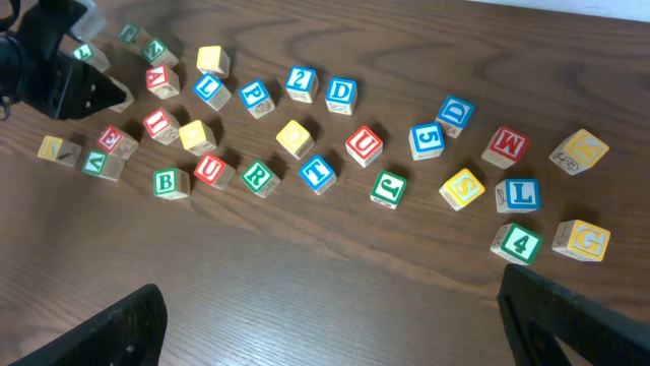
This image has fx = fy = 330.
Prompt: Robot, is the yellow-faced cube @ x=461, y=189 under 20 inches from your finger tips?
Response: yep

